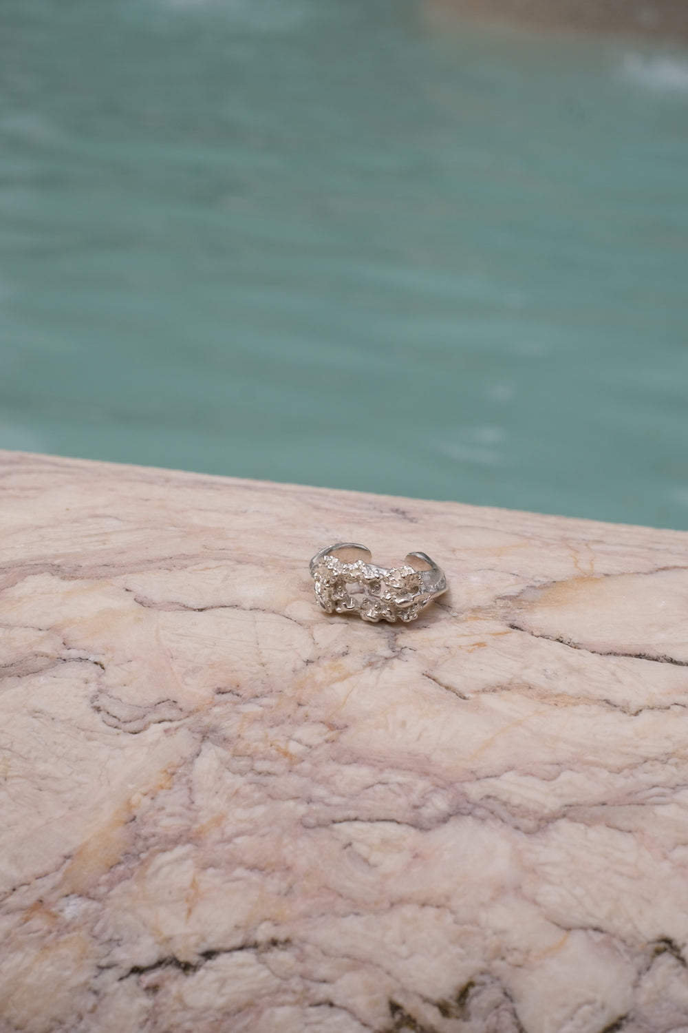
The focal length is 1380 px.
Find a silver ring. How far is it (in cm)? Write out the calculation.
Location: (374, 584)
Opposite edges: (311, 574), (444, 591)
Span in pixels = √((444 - 311)² + (591 - 574)²) = 134 px
Physical span ≈ 2.1 cm
Depth = focal length · physical span / span in pixels = 1380 · 2.1 / 134 = 21.6 cm
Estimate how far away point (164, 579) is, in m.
0.220
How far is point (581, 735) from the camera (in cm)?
19.4
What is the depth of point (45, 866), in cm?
18.0
